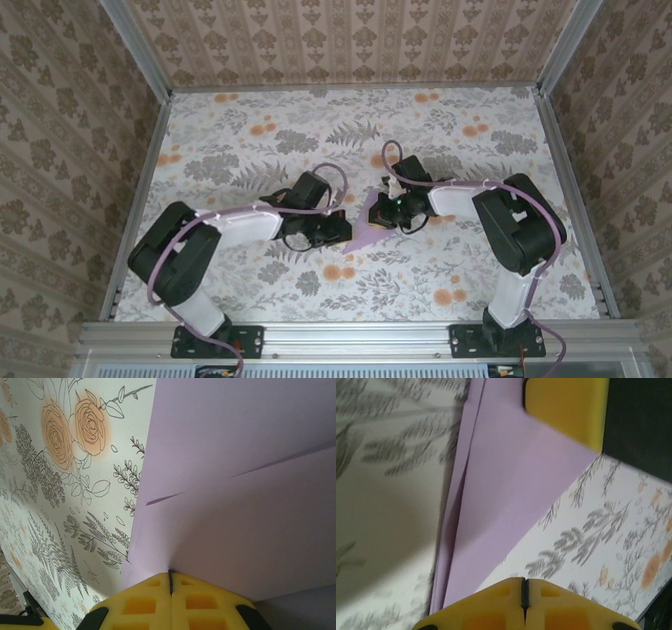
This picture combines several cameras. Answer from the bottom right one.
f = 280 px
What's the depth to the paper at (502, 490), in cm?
12.3

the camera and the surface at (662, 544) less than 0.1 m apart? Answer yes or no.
no

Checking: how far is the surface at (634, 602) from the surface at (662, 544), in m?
0.067

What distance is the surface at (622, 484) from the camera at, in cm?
19.3

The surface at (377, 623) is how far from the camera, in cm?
10.3

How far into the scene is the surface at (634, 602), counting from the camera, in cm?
28.0

